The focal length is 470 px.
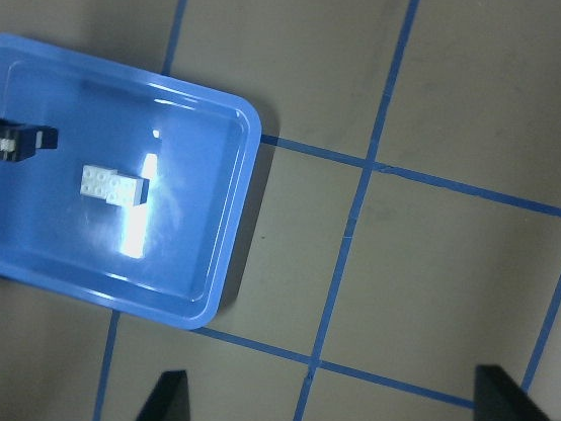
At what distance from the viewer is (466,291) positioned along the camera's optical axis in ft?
1.708

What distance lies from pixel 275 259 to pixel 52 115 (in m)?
0.310

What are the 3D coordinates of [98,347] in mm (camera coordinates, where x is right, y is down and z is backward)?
(-225, 170, -590)

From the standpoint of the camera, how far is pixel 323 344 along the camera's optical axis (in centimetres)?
55.1

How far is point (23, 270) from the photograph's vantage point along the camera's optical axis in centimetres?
55.6

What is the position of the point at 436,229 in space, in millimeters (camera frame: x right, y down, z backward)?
(173, 21, -516)

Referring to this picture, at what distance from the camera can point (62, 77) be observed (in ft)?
1.797

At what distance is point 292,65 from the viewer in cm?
51.3

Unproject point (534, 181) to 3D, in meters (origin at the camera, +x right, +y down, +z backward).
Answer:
(0.271, -0.031, -0.495)

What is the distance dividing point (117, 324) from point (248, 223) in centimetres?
20.8

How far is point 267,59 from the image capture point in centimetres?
51.6

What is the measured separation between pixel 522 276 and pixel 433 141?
17.9 cm

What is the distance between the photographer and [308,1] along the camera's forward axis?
0.502 meters

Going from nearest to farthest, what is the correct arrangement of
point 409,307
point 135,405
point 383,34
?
point 383,34 → point 409,307 → point 135,405

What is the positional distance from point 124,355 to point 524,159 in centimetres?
51.7

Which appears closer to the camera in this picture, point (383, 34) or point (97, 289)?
point (383, 34)

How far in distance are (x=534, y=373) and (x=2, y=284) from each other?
64.3 centimetres

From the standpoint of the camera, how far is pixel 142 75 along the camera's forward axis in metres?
0.506

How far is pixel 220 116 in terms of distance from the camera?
52.7cm

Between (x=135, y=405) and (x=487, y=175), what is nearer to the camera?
(x=487, y=175)

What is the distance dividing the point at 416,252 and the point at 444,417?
0.199 meters

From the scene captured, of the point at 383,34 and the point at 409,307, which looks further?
the point at 409,307

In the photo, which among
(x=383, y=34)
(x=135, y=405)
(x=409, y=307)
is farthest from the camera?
(x=135, y=405)
